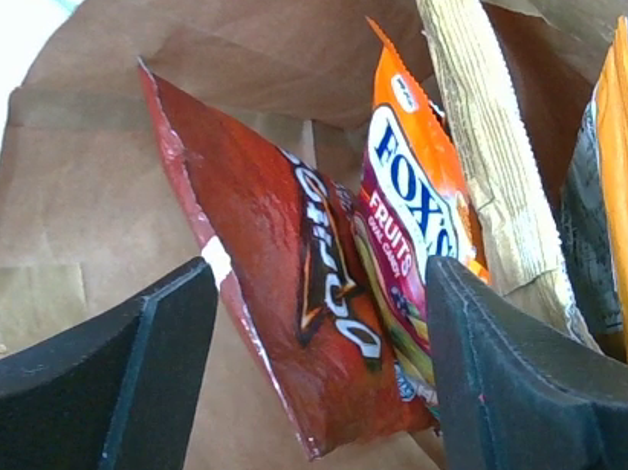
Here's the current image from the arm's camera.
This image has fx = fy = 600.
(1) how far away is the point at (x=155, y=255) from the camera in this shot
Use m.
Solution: around 0.316 metres
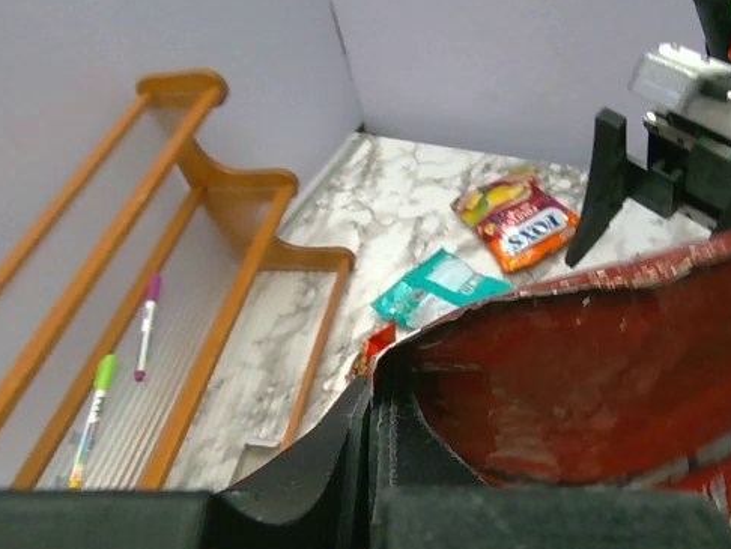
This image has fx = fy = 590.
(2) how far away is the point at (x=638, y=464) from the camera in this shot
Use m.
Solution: around 0.153 metres
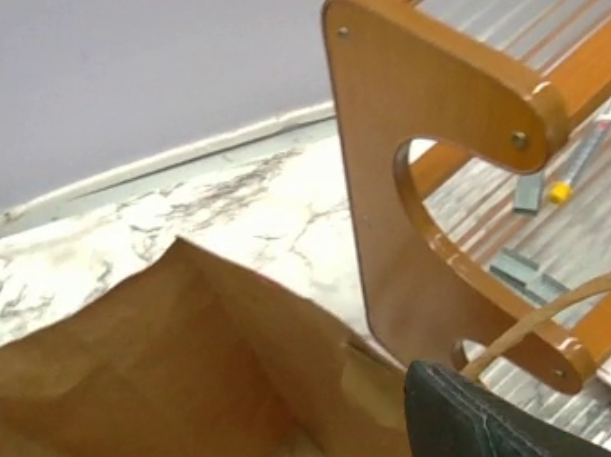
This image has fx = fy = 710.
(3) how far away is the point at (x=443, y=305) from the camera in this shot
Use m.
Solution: around 0.384 metres
